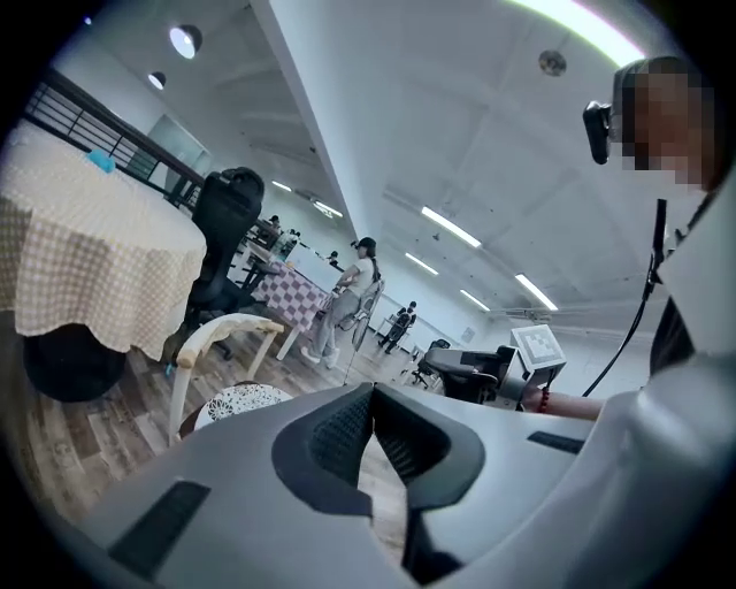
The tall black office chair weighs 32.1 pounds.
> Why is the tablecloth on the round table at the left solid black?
The tablecloth on that table isn't solid black; it is a pale cloth with a checked pattern on its side.
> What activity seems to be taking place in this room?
Handling or testing hand-held grippers
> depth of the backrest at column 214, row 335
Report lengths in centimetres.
30.9 centimeters.
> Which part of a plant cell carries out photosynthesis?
Photosynthesis takes place in the chloroplasts.
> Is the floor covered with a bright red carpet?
No, the floor has a wood-plank look.
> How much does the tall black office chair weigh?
The tall black office chair weighs 32.1 pounds.
